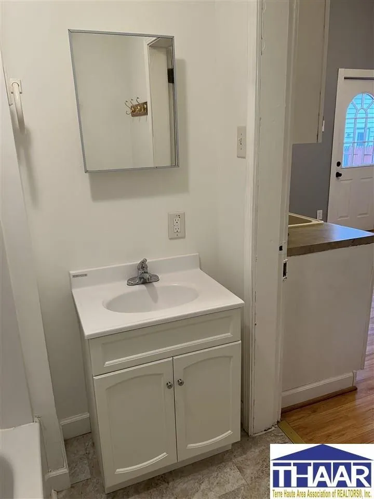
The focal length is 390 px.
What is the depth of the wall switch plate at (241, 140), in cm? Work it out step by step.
Edge pixels: (241, 126), (241, 158)
Real span ≈ 13.6 cm
Apparent span = 158 - 126 = 32 px
Depth = focal length · real span / apparent span = 390 · 13.6 / 32 = 165.8 cm
